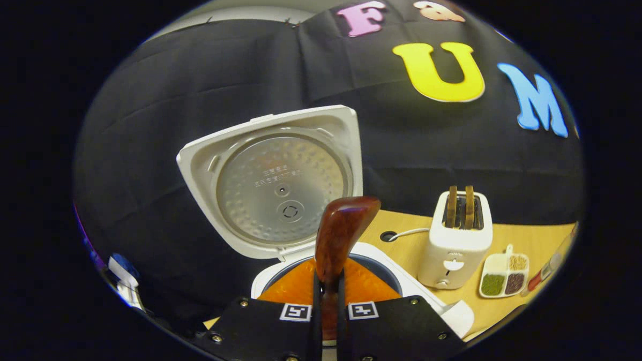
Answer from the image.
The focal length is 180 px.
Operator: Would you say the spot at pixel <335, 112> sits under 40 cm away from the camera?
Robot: yep
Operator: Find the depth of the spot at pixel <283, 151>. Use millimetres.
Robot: 203 mm
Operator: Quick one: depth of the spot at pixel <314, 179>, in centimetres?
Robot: 23.5 cm
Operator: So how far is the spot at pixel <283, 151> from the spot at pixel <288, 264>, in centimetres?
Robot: 20.9 cm
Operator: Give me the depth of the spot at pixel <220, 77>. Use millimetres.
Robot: 538 mm
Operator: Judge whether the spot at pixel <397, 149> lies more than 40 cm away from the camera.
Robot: yep
